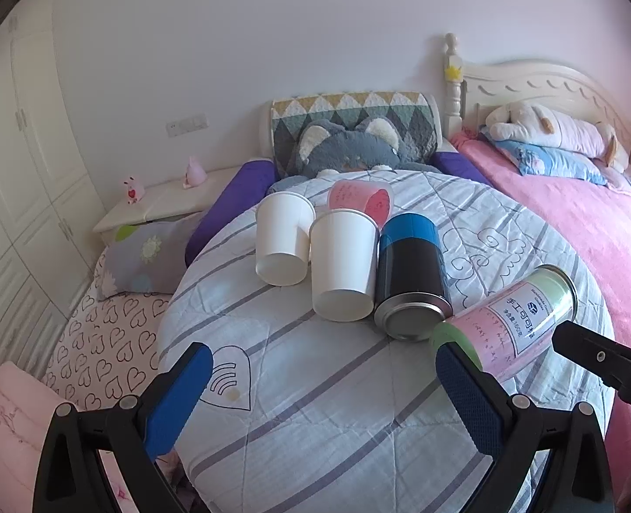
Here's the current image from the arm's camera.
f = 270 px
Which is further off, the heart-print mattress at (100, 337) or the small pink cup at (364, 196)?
the heart-print mattress
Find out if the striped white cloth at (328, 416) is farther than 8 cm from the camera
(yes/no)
yes
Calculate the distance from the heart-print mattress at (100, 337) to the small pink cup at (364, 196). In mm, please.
1104 mm
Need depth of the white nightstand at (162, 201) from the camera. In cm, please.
117.8 cm
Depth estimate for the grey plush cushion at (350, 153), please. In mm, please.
882 mm
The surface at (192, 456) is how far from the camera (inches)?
6.0 in
